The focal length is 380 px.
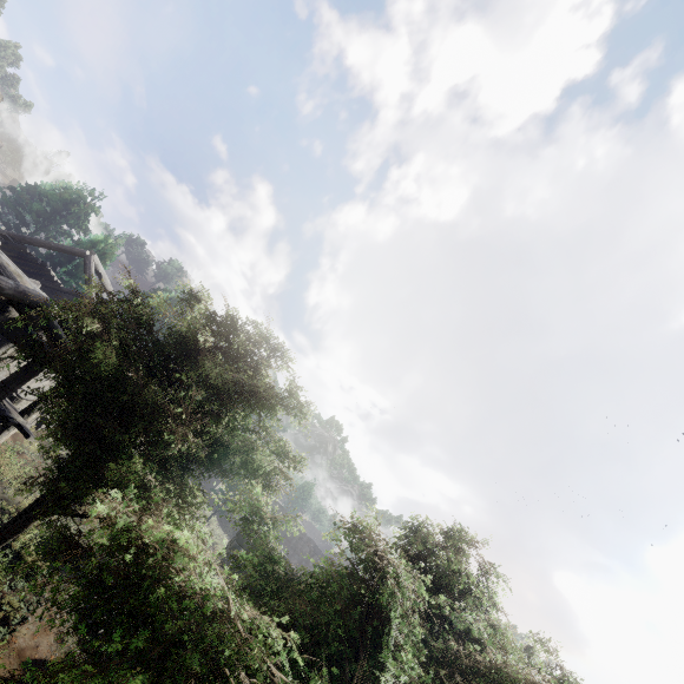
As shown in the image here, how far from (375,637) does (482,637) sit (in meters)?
2.32

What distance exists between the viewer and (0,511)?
1191cm

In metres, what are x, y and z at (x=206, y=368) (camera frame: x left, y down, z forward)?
(3.53, 0.70, 9.82)

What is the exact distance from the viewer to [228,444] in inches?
384

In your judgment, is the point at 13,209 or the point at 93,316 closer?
the point at 93,316

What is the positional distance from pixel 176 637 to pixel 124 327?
922cm

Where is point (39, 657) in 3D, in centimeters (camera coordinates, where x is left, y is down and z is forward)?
(729, 759, 904)

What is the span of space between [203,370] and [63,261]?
83.4ft

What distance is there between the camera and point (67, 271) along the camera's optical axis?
92.3ft

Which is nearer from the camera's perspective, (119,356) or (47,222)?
(119,356)

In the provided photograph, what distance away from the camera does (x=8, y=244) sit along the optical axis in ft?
63.2

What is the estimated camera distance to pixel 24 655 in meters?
8.82

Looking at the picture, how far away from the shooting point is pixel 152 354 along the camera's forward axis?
10465mm

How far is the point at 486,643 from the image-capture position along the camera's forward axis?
5447mm

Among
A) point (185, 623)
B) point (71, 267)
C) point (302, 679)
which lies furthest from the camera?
point (71, 267)

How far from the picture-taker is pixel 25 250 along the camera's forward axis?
1940 centimetres

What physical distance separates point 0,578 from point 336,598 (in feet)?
35.2

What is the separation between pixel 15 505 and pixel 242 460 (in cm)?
941

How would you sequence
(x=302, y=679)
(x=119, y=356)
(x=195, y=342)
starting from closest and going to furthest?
(x=302, y=679), (x=119, y=356), (x=195, y=342)

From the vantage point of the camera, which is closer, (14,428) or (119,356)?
(119,356)

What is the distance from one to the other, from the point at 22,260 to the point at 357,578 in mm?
25217

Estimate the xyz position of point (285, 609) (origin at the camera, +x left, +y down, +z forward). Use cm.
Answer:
(59, 278, 390)

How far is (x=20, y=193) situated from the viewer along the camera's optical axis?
105ft
